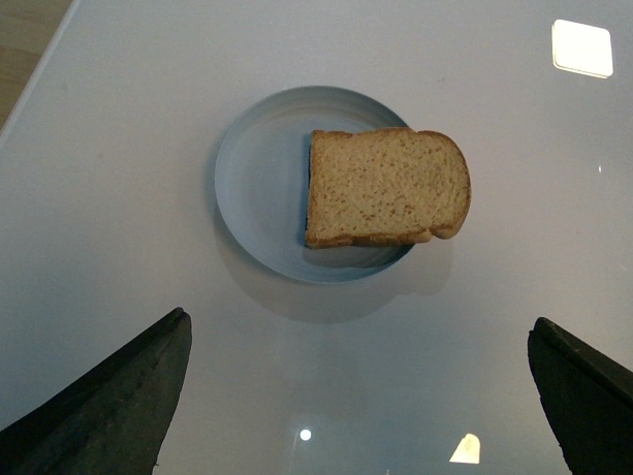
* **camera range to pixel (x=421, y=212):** 347 mm
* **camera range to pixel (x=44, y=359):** 320 mm
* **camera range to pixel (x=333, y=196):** 364 mm
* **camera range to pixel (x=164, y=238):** 362 mm
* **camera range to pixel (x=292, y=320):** 344 mm
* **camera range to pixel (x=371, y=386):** 331 mm
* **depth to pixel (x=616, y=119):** 456 mm
